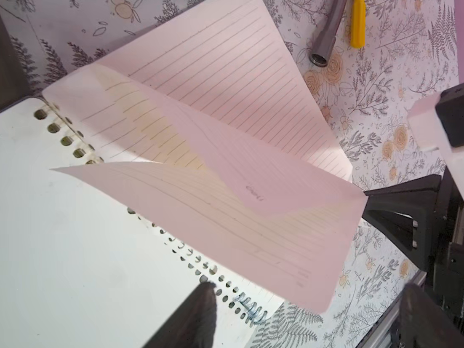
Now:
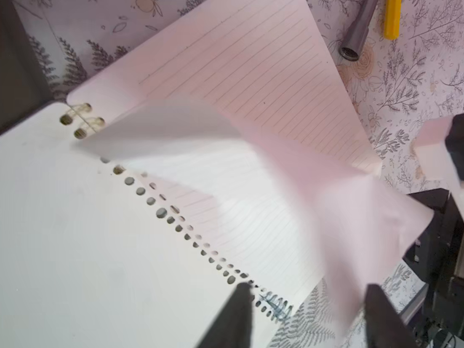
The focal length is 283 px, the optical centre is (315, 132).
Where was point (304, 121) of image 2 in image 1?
[277, 122]
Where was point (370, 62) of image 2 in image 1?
[340, 69]
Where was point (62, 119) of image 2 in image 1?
[37, 114]
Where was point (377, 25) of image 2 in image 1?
[344, 35]
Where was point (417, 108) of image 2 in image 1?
[387, 112]
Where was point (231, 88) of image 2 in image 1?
[206, 89]
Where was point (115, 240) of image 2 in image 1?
[91, 234]
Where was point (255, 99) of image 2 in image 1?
[230, 101]
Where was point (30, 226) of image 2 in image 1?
[6, 218]
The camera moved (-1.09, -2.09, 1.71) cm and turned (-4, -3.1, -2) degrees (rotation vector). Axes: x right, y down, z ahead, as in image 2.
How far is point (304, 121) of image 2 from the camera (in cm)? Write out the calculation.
In image 1: (277, 122)
Lens distortion: small
With the camera's turn undone = (277, 122) rotated by (4, 3.1, 2) degrees = (293, 101)
Shift in y = 101 - 121 = -20 px
Pixels from centre = 101 - 132 = -31 px
Depth = (focal length * move down - pixels from centre * move ahead) / shift = (283 * (-2.09) - (-31) * 1.71) / (-20) = (-591.47 - (-53.01)) / (-20) = -538.46 / (-20) = 26.9 cm
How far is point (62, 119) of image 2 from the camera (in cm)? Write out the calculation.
In image 1: (37, 114)
Lens distortion: small
With the camera's turn undone = (37, 114) rotated by (4, 3.1, 2) degrees = (65, 86)
Shift in y = 86 - 119 = -33 px
Pixels from centre = 86 - 132 = -46 px
Depth = (focal length * move down - pixels from centre * move ahead) / shift = (283 * (-2.09) - (-46) * 1.71) / (-33) = (-591.47 - (-78.66)) / (-33) = -512.81 / (-33) = 15.5 cm
